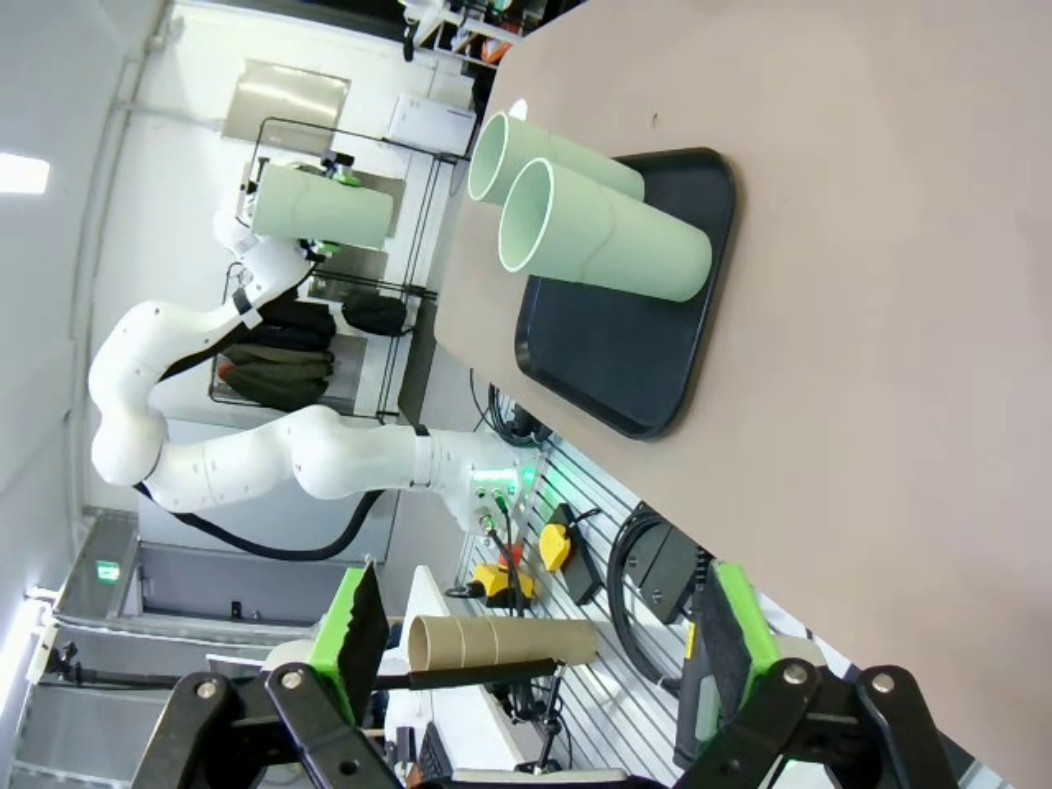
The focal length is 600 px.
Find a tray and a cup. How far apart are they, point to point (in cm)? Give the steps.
Tray: pixel (615, 352), depth ≈ 57.7 cm
Cup: pixel (571, 229), depth ≈ 39.7 cm
Offset in the image plane ≈ 8.8 cm
Depth offset = 57.7 - 39.7 = 18.0 cm
Straight-line distance = √(offset in the image plane² + depth offset²) = √(8.8² + 18.0²) = 20.0 cm
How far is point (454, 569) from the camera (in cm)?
338.8
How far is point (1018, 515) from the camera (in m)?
0.227
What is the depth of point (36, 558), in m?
2.978
